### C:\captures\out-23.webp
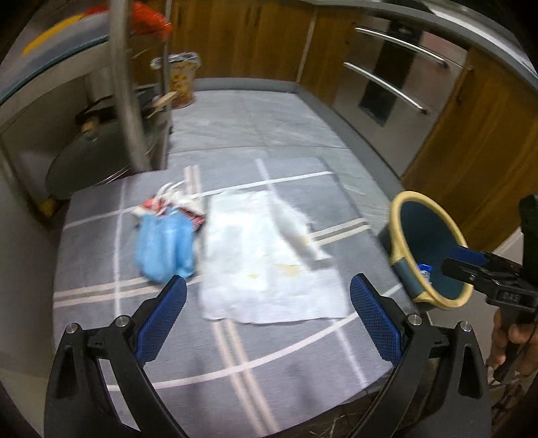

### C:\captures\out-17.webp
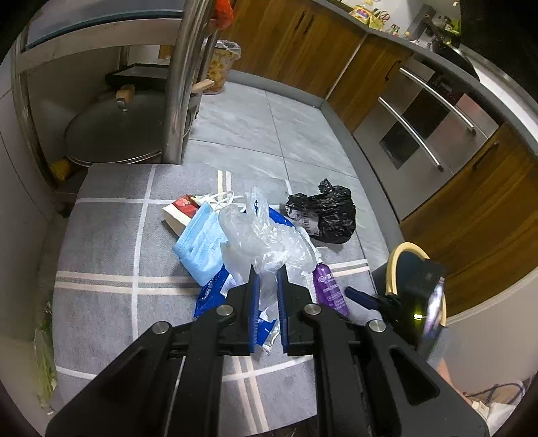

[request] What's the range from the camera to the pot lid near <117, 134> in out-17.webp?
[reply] 30.9 cm
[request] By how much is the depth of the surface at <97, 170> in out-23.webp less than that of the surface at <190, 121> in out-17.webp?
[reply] 29.7 cm
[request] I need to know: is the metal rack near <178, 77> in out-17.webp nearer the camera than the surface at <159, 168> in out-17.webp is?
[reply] Yes
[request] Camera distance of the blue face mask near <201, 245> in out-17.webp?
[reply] 20.5 cm
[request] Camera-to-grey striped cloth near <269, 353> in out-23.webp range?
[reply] 18.7 cm
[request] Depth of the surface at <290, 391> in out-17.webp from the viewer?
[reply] 19.3 cm
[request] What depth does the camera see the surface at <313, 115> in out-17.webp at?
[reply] 126.4 cm
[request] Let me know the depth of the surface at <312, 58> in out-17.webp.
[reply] 101.4 cm
